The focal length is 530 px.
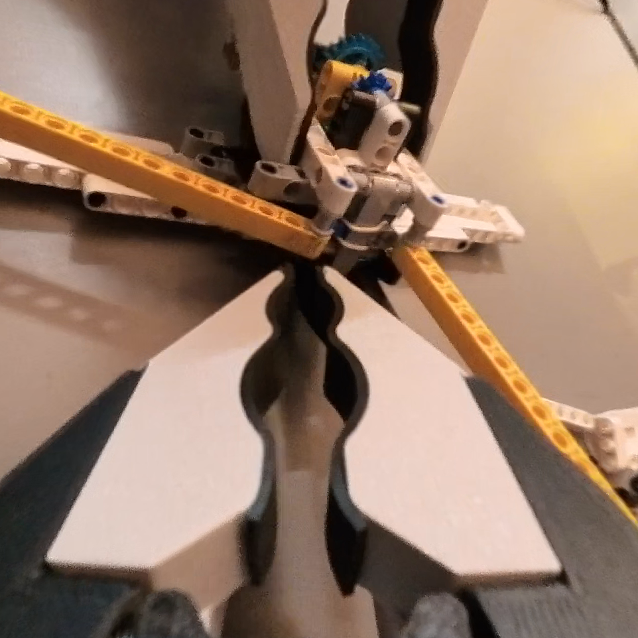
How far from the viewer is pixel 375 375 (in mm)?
95

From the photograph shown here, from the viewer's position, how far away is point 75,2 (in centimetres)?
19.3

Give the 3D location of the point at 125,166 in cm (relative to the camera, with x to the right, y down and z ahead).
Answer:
(-4.9, -3.8, 13.3)

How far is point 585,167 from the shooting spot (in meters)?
0.344

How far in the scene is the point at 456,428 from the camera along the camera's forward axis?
3.31 inches

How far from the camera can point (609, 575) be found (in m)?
0.064

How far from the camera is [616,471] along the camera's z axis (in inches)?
9.09

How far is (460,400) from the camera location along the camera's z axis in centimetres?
8.9

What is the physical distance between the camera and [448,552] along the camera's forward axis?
6.6 cm

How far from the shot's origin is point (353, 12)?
20.1cm
